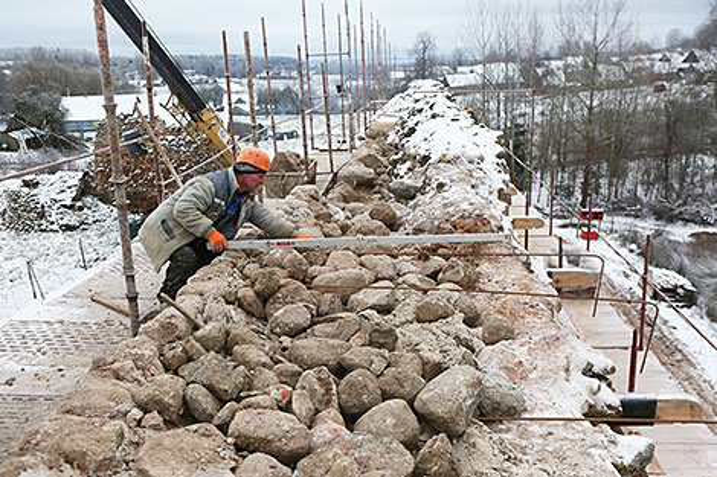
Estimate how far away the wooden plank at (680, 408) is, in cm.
383.0
